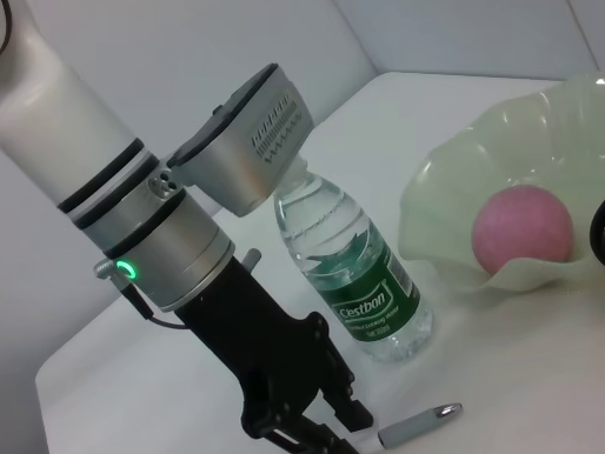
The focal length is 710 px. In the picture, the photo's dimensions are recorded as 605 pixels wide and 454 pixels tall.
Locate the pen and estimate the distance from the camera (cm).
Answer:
(417,426), 44.5 cm

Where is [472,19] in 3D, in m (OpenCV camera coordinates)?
(0.171, -0.210, 0.722)

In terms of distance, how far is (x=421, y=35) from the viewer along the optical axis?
2.700 ft

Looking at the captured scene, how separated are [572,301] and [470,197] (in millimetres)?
138

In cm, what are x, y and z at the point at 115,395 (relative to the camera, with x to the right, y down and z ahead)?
(-18.3, 16.6, 70.5)

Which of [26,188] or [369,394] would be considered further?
[26,188]

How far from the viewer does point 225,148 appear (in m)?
0.367

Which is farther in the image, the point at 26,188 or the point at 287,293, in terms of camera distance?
the point at 26,188

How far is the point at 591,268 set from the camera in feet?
1.399

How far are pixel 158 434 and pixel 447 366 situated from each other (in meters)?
0.270

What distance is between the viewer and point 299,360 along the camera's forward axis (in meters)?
0.416

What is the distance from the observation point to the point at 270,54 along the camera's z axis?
3.008 ft

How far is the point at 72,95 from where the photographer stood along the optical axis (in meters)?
0.375

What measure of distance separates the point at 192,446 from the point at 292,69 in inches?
20.93

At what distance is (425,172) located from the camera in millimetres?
580

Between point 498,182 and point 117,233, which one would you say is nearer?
point 117,233

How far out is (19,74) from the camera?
0.368 metres

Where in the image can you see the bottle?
[354, 276]

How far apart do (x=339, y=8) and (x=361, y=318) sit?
1.874 feet
